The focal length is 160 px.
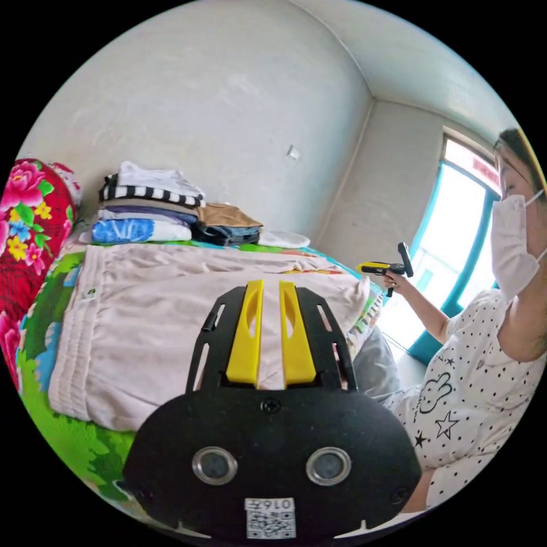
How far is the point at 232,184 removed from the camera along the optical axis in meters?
1.035

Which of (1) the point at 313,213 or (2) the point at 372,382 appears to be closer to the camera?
(2) the point at 372,382

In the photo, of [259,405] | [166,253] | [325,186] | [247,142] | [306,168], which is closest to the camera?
[259,405]

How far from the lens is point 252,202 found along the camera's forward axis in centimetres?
123.9

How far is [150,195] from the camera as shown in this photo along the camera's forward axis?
0.452 m

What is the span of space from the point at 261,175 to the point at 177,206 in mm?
837

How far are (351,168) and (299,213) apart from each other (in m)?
1.194

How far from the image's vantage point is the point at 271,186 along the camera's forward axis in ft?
4.171

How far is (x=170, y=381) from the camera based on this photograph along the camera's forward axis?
0.172 m

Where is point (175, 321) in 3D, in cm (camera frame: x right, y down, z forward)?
(-19.4, 8.2, 26.8)

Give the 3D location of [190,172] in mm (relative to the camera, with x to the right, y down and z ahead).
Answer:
(-533, -663, 786)

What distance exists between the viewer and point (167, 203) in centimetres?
53.7

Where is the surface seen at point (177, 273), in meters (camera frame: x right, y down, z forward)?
(-0.275, -0.016, 0.401)

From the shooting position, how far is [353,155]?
5.786 feet

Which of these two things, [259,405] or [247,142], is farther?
[247,142]

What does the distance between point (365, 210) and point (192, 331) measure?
2.372 metres

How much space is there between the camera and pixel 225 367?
63 millimetres

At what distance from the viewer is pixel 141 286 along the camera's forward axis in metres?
0.300

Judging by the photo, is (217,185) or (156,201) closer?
(156,201)

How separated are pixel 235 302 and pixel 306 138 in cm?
177.1

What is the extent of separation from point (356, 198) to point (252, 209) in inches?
61.91

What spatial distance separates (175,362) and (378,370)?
746mm

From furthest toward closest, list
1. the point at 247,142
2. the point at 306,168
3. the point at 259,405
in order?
the point at 306,168, the point at 247,142, the point at 259,405
